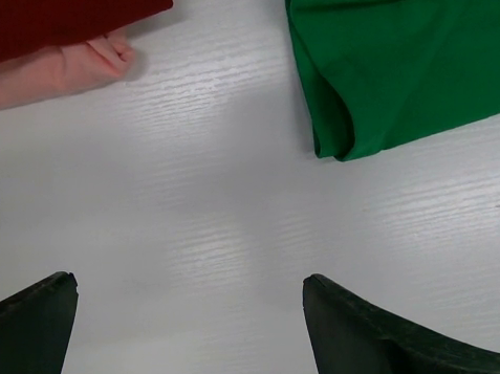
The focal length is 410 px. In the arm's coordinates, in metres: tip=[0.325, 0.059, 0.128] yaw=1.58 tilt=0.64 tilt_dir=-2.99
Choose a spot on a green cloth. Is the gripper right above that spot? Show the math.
Green cloth: at (406, 60)
Spot straight below the gripper: (216, 214)
Gap right in the picture: about 0.099 m
Gap up in the picture: about 0.086 m
Picture right, in the arm's axes = (cos(yaw), sin(yaw)) = (cos(1.58), sin(1.58)) = (-0.009, 1.000)
Picture up, in the arm's axes = (-sin(yaw), cos(yaw)) = (-1.000, -0.009)
Move = gap right * picture right + gap up * picture up = 0.099 * (-0.009, 1.000) + 0.086 * (-1.000, -0.009) = (-0.087, 0.098) m
Goal = tip + move = (0.325, 0.059) + (-0.087, 0.098) = (0.238, 0.157) m
Length of the move = sqrt((-0.087)^2 + 0.098^2) = 0.131 m
Lined up (within 0.02 m)? 0.131 >= 0.02, so no
